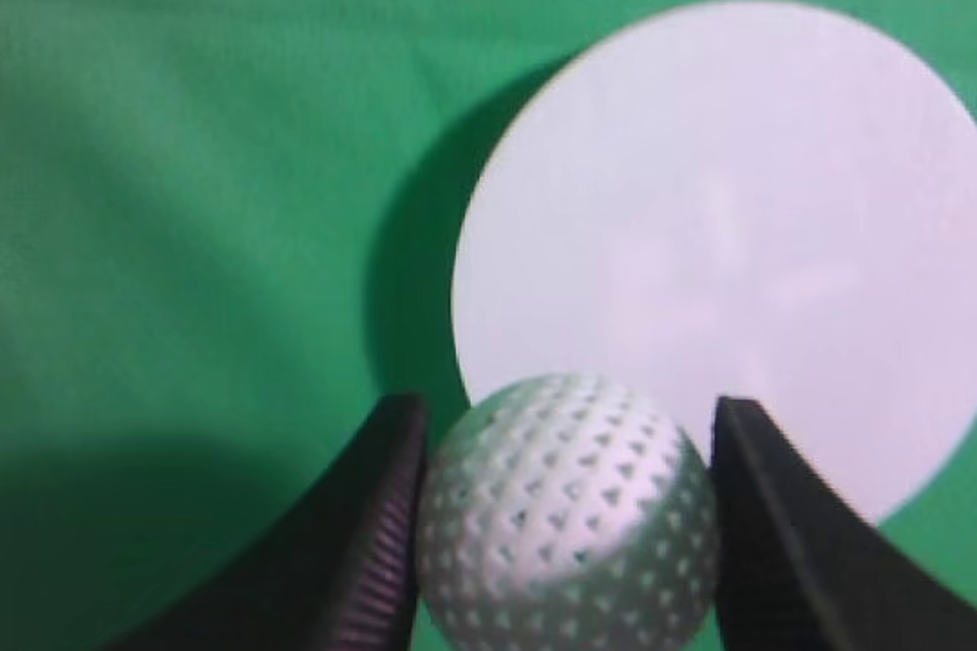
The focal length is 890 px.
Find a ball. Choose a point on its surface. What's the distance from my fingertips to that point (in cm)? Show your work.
Where the fingertips would meet: pixel (576, 468), depth: about 12.0 cm
Ball: pixel (569, 537), depth: about 9.5 cm
Ahead = object depth - fingertip depth = 9.5 - 12.0 = -2.5 cm
Right of the fingertips: about -0.1 cm
Down from the fingertips: about 0.1 cm
Distance = sqrt(ahead^2 + right^2 + down^2) = sqrt((-2.5)^2 + (-0.1)^2 + 0.1^2) = 2.5 cm
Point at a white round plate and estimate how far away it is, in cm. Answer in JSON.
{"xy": [749, 203], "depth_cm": 18.9}
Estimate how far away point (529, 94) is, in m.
0.195
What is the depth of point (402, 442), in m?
0.102
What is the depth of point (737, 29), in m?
0.181
